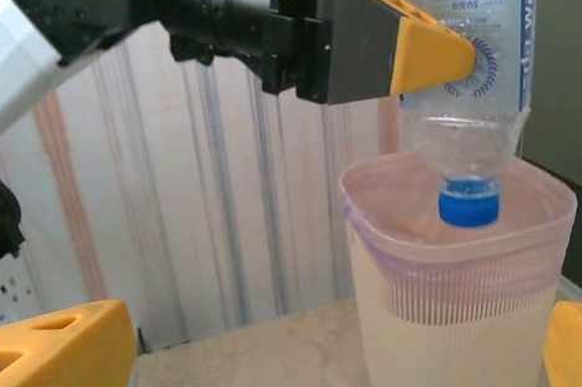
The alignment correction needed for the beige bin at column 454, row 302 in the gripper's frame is 11.8 cm right and 29.1 cm down.
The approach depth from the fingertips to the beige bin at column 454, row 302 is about 30.5 cm.
